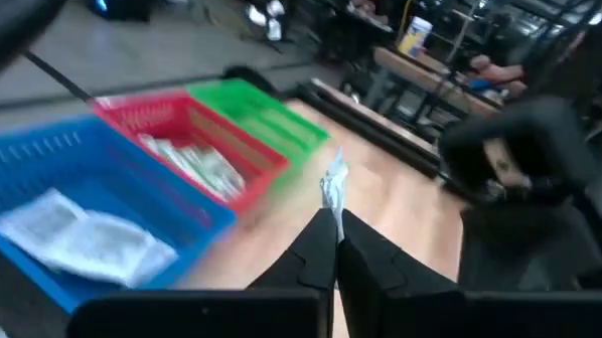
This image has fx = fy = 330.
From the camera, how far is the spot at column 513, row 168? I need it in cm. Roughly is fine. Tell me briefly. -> The camera sees the spot at column 513, row 168 at a depth of 16cm.
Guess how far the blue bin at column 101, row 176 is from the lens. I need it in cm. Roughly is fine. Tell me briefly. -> The z-distance from the camera to the blue bin at column 101, row 176 is 28cm.
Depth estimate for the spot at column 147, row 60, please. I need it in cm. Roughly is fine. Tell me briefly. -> The spot at column 147, row 60 sits 261cm from the camera.
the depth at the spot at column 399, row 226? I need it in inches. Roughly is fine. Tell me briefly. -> The spot at column 399, row 226 is at a depth of 16in.
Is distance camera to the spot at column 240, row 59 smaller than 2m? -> no
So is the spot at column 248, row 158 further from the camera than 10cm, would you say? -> yes
